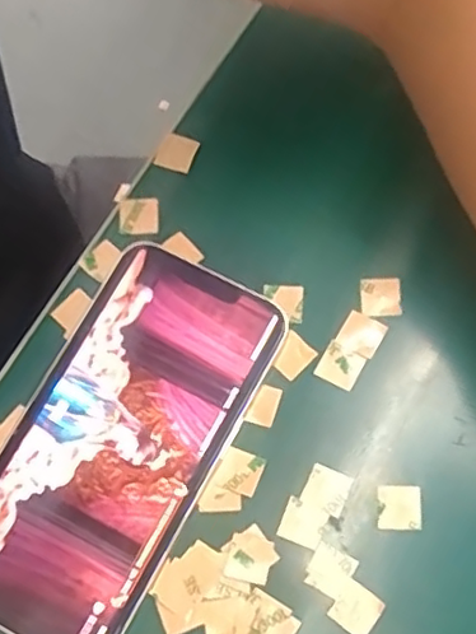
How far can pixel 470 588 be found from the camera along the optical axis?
0.24m

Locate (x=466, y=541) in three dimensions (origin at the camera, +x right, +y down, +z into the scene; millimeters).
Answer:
(79, 78, 245)

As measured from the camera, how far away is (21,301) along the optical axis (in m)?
0.32

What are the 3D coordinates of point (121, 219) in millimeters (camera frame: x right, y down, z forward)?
(-47, -39, 300)

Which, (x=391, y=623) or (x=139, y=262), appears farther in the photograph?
(x=139, y=262)

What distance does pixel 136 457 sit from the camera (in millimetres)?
256

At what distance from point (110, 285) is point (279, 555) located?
0.12 meters

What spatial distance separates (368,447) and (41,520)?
11.9 centimetres

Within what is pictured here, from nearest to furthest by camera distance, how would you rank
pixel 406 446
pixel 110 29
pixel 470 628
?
pixel 470 628
pixel 406 446
pixel 110 29

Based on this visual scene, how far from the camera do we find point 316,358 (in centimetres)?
27.4

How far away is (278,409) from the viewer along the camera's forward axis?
269 mm

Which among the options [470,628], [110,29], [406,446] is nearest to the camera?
[470,628]

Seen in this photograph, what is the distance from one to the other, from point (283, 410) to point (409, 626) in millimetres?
87

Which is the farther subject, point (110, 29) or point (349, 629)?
point (110, 29)

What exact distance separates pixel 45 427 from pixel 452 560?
0.15 metres

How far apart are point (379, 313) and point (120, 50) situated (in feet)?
1.01

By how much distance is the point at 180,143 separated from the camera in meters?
0.31

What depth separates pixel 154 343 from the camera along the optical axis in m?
0.27

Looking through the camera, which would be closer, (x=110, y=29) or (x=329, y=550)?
(x=329, y=550)

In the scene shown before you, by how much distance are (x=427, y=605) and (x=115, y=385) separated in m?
0.13

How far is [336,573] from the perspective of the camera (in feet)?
0.81

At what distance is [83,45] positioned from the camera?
1.644 feet

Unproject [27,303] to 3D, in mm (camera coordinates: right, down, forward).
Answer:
(-91, -5, 318)
